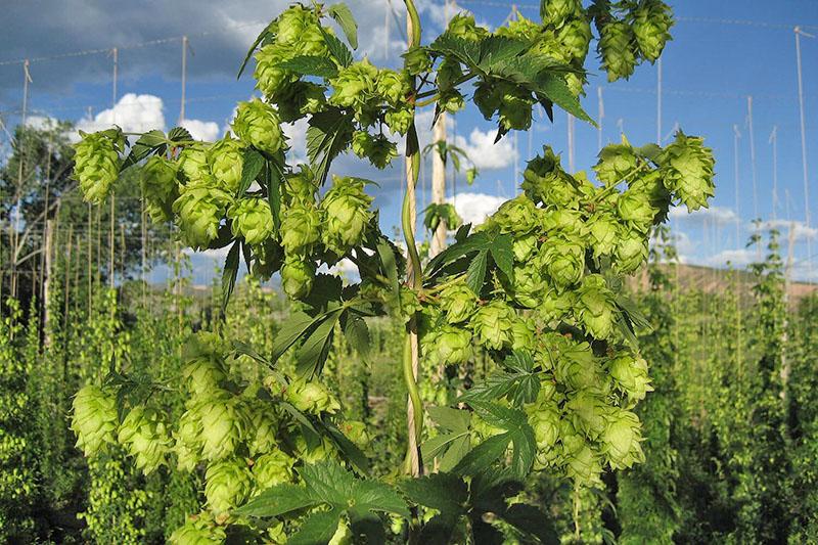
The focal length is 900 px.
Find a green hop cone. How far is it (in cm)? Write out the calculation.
Position in the image: (688, 171)
Opposite edges: (679, 131), (697, 209)
Span in the image = √((697 - 679)² + (209 - 131)²) = 80 px
True span ≈ 5.4 cm
Distance = focal length · true span / span in the image = 900 · 5.4 / 80 = 60.8 cm
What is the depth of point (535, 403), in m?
0.61
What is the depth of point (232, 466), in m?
0.58
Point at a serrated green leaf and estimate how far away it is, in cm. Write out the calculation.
Position in the image: (277, 501)
Opposite edges: (233, 511), (316, 498)
Span in the image = √((316 - 233)² + (511 - 498)²) = 84 px
True span ≈ 5.0 cm
Distance = focal length · true span / span in the image = 900 · 5.0 / 84 = 53.6 cm
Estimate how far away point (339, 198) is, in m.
0.58
